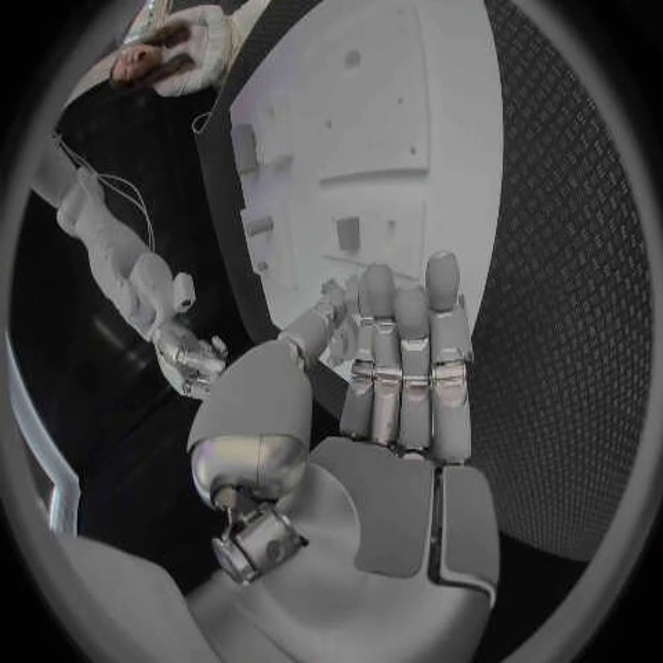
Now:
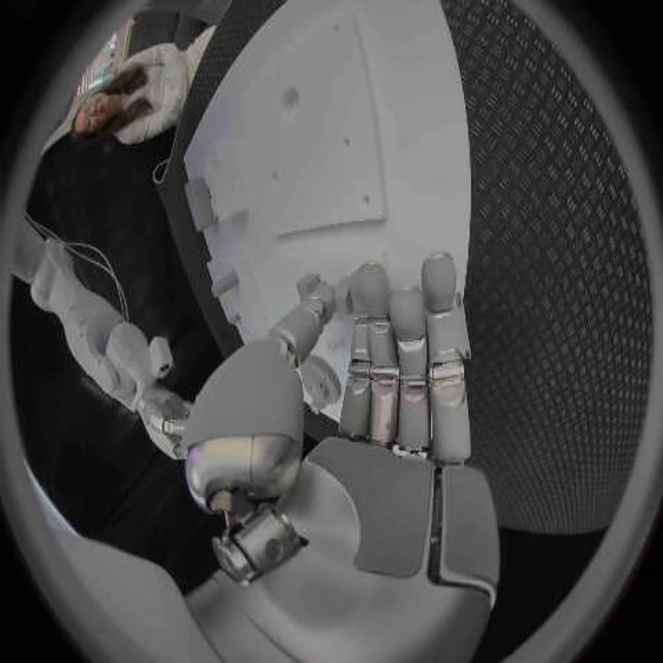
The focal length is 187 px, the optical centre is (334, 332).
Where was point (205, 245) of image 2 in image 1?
[240, 189]
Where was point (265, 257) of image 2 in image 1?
[305, 202]
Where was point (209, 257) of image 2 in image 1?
[243, 203]
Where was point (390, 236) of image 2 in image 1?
[430, 188]
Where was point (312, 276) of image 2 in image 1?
[352, 217]
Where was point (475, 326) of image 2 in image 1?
[501, 287]
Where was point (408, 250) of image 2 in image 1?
[445, 203]
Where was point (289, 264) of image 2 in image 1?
[329, 208]
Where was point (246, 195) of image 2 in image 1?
[294, 142]
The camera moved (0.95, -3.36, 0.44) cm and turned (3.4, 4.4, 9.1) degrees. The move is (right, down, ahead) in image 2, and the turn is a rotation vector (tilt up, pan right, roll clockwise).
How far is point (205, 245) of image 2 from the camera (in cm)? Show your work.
In image 1: (240, 189)
Lens distortion: too large to triangulate
Estimated depth: about 29.6 cm
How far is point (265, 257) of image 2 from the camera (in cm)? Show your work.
In image 1: (305, 202)
Lens distortion: too large to triangulate
Estimated depth: about 19.4 cm
